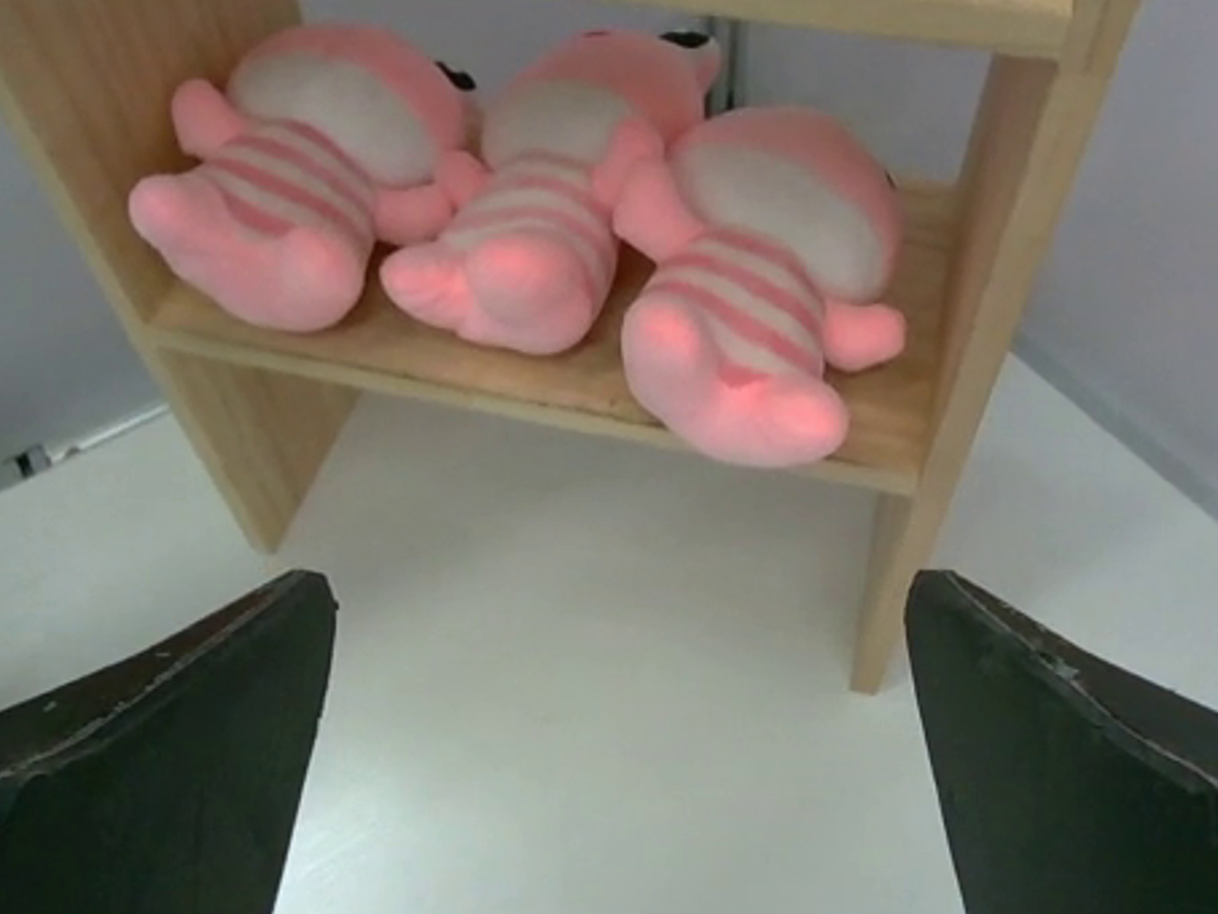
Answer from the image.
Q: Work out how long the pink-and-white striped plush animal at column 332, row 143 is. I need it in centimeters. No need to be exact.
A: Maybe 16 cm.
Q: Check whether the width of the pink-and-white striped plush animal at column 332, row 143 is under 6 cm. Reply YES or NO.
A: NO.
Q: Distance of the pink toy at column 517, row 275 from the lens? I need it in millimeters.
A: Depth: 418 mm.
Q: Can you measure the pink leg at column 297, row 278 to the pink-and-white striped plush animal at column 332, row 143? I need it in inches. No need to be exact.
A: Around 3 in.
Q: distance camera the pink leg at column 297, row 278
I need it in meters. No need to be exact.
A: Close to 0.45 m.
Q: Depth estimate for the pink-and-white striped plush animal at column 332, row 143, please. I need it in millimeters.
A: About 487 mm.
